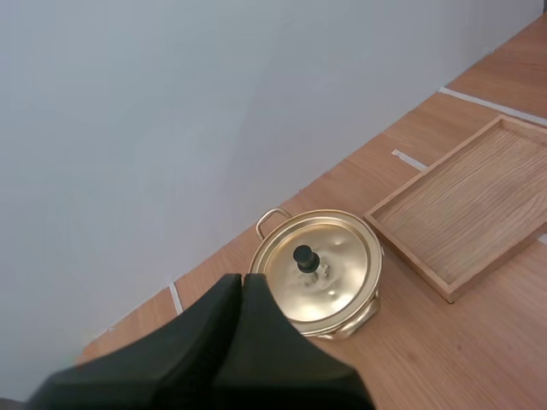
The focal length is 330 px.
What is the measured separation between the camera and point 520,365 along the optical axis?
31.2 cm

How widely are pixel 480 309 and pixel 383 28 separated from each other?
0.408m

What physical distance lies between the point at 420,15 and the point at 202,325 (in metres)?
0.592

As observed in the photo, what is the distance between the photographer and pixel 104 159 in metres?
0.422

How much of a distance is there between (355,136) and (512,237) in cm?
29.2

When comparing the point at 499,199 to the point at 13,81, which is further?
the point at 499,199

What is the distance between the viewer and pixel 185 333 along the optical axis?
73 millimetres

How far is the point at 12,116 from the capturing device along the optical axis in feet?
1.162

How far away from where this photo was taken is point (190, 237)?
54.8cm

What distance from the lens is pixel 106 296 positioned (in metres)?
0.537

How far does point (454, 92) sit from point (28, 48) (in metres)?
0.625

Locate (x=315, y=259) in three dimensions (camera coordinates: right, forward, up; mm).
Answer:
(42, 391, -65)

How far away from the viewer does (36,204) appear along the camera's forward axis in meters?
0.413

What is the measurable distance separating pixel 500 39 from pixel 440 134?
0.831 feet

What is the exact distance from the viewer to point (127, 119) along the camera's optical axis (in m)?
0.409

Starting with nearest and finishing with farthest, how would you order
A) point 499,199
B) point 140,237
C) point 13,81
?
point 13,81 → point 499,199 → point 140,237

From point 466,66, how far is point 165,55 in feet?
1.765

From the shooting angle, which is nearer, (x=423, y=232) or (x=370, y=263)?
(x=370, y=263)

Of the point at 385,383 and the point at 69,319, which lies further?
the point at 69,319

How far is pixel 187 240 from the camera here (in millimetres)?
549

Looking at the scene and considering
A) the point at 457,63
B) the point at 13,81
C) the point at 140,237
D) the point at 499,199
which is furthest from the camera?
the point at 457,63

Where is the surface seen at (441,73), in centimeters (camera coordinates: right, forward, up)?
(29.2, 59.4, 23.7)

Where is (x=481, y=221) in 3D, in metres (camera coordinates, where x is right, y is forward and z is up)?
(0.251, 0.410, -0.022)
